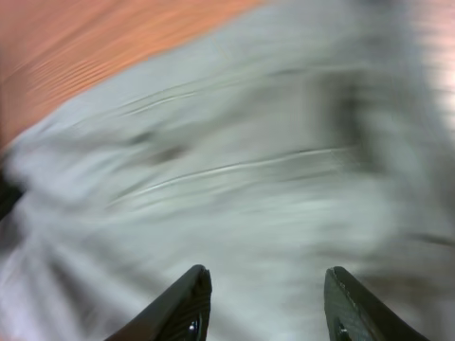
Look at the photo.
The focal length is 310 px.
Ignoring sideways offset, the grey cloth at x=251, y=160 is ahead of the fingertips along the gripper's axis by 107mm.
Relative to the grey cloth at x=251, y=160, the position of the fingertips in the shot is lower.
